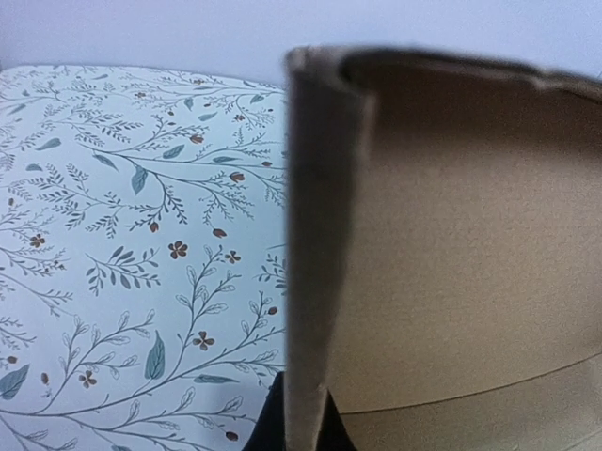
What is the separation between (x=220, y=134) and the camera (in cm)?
35.9

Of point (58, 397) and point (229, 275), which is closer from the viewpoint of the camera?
point (58, 397)

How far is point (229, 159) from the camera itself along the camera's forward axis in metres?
0.336

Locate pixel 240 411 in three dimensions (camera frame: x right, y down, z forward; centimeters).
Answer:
(-1.4, 4.7, 6.9)

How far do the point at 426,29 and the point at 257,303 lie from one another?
1.529 ft

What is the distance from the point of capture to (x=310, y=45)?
17.17 inches

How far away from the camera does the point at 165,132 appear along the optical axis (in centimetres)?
33.7

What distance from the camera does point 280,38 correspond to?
0.424 metres

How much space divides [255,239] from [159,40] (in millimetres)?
356

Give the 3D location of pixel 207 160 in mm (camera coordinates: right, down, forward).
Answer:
(-96, -64, 326)

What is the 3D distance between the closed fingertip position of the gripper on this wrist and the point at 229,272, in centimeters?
16.6

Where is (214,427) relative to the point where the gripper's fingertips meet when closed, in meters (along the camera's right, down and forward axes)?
(-0.053, 0.079, 0.077)

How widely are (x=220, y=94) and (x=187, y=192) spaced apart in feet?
0.653

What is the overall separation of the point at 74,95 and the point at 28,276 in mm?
280

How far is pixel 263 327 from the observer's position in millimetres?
227

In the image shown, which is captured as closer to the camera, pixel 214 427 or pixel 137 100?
pixel 214 427

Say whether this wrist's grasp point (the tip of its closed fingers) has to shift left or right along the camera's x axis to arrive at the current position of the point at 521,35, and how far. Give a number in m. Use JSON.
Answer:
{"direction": "right", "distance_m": 0.395}

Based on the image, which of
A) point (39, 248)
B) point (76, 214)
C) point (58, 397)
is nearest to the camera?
point (58, 397)

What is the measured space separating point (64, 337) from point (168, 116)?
0.279m

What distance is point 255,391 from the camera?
0.257ft

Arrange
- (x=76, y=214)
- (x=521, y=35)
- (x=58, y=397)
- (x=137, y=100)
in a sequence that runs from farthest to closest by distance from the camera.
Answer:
(x=521, y=35) > (x=137, y=100) > (x=76, y=214) > (x=58, y=397)

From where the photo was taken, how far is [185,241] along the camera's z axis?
256 mm

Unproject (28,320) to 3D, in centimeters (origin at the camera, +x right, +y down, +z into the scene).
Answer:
(-19.6, 7.3, 16.9)

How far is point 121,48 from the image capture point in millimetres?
396

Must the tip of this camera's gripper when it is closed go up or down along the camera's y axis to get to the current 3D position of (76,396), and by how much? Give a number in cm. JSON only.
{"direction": "down", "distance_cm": 6.2}

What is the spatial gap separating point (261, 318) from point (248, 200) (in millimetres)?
119

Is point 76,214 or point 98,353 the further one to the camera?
point 76,214
